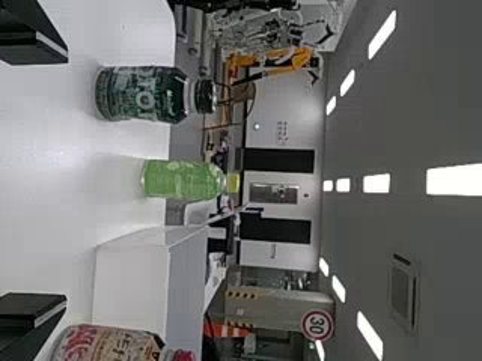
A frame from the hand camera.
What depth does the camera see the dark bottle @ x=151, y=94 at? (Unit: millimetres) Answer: 351 mm
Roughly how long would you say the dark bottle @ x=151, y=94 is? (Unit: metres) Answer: 0.13 m
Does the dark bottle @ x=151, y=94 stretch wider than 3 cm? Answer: yes
